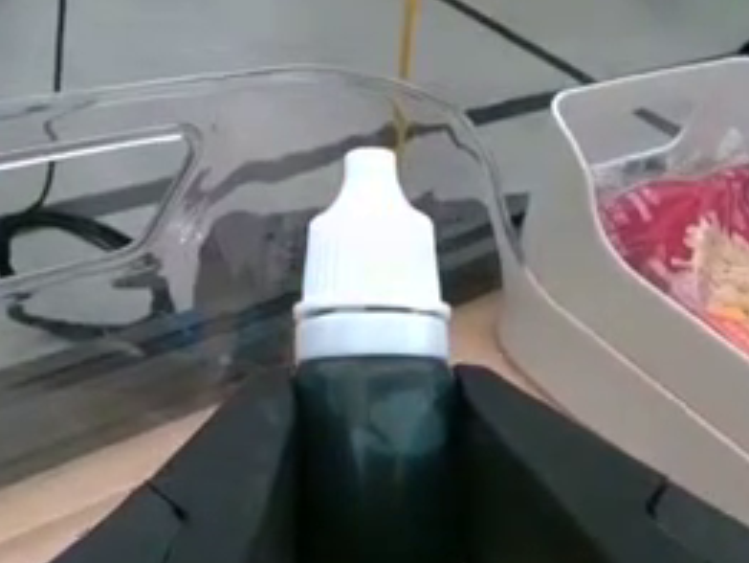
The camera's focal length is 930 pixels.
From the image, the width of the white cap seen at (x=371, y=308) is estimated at 1.4 centimeters.
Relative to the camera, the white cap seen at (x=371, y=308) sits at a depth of 9.9 centimeters.
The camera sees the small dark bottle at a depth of 9.5 centimeters.
